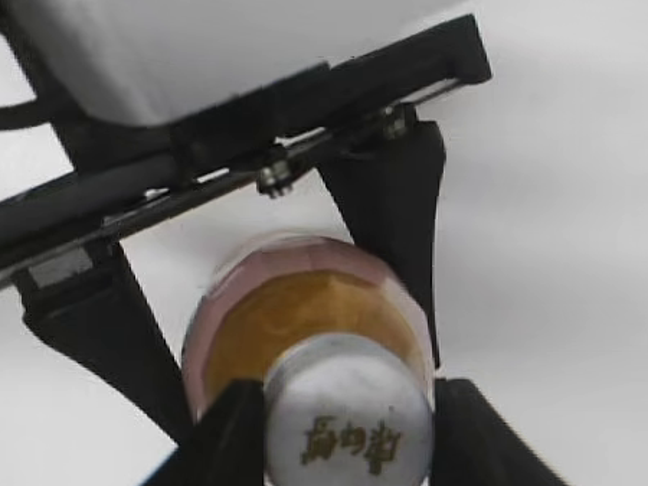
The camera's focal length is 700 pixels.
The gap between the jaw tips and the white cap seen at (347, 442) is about 0.010 m.
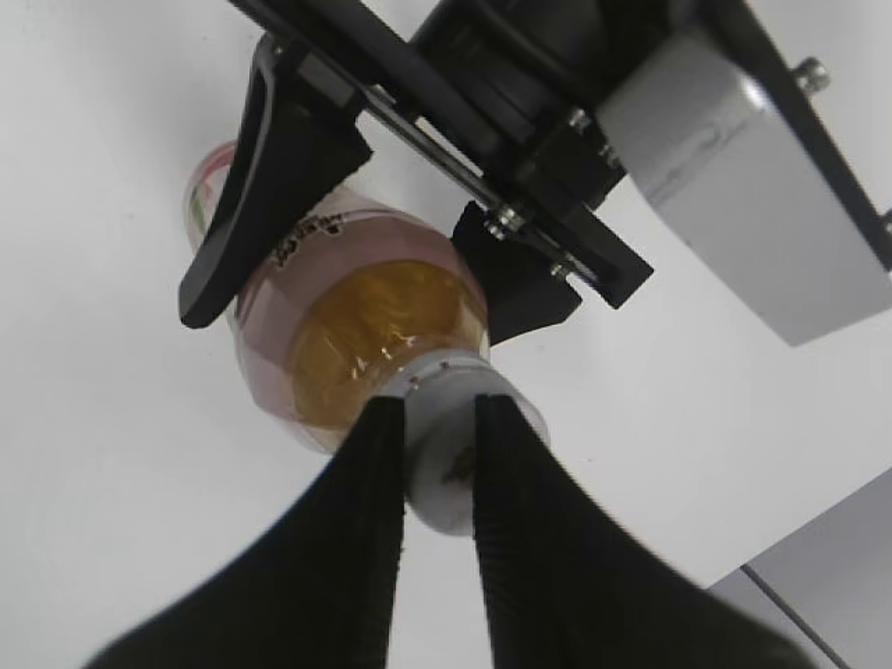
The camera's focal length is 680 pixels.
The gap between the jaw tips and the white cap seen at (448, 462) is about 0.009 m.
